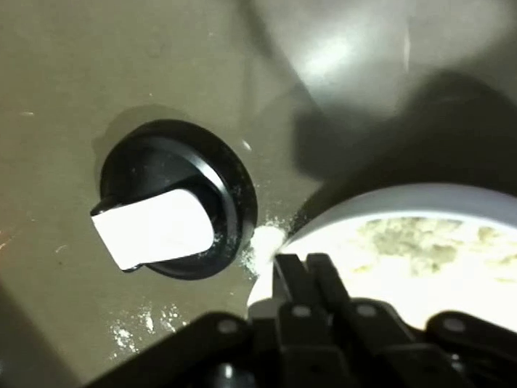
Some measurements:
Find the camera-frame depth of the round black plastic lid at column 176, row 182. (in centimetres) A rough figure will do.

Depth: 28 cm.

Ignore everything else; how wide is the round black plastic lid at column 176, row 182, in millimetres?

Something like 92 mm.

